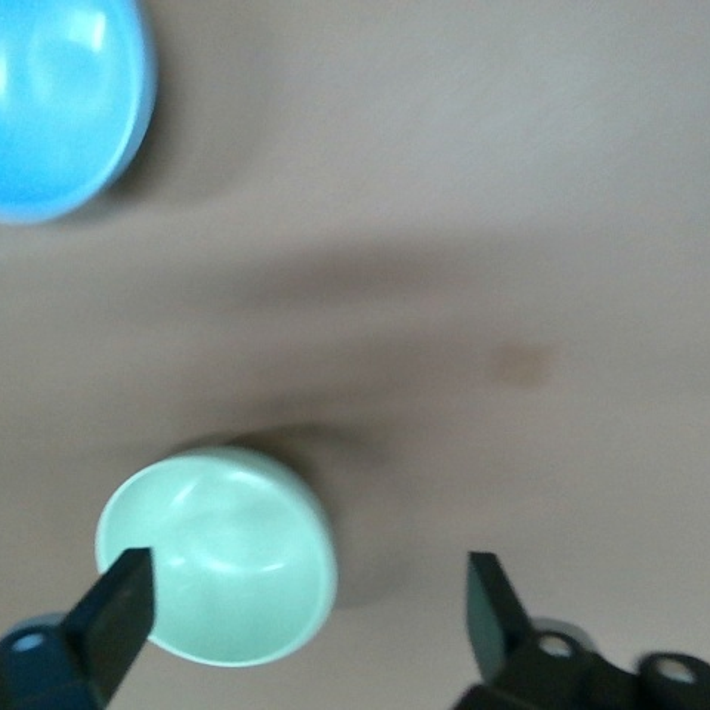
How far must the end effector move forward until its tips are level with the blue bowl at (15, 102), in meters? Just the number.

0.158

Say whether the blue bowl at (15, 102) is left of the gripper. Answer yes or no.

yes

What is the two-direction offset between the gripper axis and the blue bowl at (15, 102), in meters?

left 0.166, then up 0.177

